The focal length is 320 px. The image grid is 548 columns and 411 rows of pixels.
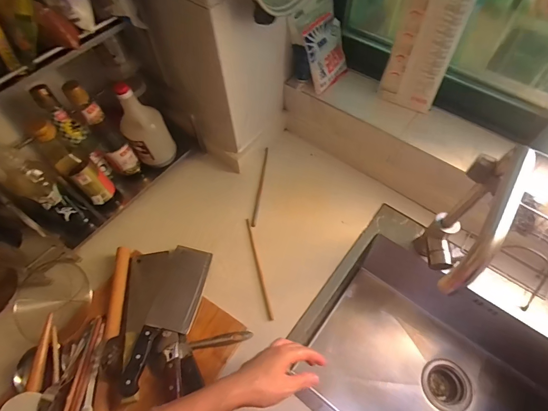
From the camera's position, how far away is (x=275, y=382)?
425 mm

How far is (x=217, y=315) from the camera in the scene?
634 millimetres

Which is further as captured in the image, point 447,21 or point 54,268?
point 54,268

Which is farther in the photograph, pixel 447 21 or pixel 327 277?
pixel 327 277

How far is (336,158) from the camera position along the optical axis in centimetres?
82.5

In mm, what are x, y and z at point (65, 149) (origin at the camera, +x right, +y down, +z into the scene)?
(-409, -109, 632)

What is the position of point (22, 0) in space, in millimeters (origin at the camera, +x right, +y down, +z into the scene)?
(-330, -269, 422)

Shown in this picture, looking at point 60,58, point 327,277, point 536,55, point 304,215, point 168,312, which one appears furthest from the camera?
point 536,55

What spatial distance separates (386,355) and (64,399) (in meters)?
0.693

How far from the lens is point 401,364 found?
78.9 cm

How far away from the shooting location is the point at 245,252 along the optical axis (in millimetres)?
718

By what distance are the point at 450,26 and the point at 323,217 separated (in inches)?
17.39

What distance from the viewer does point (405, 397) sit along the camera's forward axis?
2.495 ft

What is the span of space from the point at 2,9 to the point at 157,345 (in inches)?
22.05

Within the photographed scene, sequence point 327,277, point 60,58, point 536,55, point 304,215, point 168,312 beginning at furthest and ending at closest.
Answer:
point 536,55
point 304,215
point 327,277
point 168,312
point 60,58

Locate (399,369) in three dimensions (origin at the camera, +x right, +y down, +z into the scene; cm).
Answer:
(30.8, 40.1, 78.8)

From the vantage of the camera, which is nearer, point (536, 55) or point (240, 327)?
point (240, 327)

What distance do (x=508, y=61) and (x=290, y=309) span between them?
45.50 inches

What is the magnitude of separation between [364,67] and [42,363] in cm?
90.3

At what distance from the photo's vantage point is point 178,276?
0.666 meters

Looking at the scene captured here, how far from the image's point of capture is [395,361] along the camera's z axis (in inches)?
31.43

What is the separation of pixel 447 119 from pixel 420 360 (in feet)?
1.860

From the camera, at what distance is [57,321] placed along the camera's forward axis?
2.072 feet
